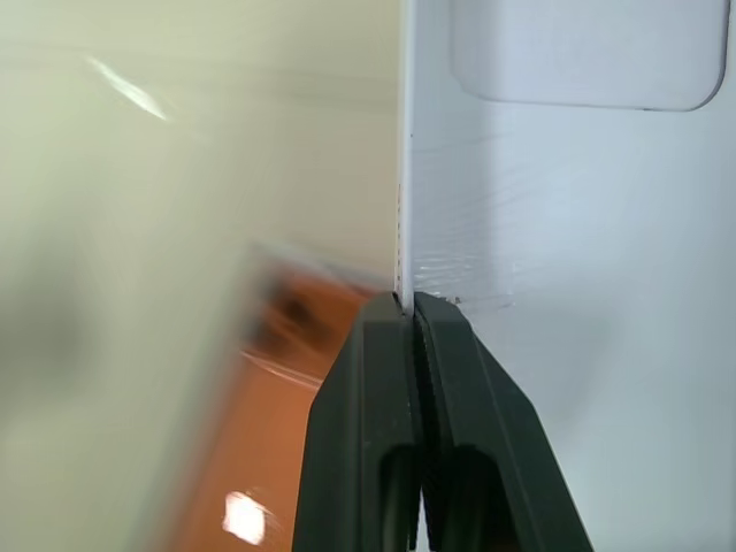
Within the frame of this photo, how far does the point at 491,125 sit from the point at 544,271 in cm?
4.3

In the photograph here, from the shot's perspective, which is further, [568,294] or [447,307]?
[568,294]

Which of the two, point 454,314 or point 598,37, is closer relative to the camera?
point 454,314

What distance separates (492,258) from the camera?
0.118m

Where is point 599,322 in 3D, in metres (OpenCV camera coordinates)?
(0.059, 0.012, 0.113)

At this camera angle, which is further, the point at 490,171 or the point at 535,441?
the point at 490,171

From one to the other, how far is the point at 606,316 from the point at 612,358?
0.010 metres

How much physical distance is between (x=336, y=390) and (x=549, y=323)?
0.232 feet

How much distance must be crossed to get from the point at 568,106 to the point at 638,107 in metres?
0.020

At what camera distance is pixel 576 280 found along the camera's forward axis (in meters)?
0.115

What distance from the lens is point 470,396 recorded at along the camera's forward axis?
6.4 cm

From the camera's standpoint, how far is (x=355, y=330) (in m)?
0.078

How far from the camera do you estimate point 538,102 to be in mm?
126

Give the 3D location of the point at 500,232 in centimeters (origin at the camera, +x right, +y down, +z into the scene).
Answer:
(3.6, -1.1, 11.9)

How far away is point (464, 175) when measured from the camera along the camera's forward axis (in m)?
0.123

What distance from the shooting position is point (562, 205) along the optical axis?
0.119m

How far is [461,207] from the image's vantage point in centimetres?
12.0
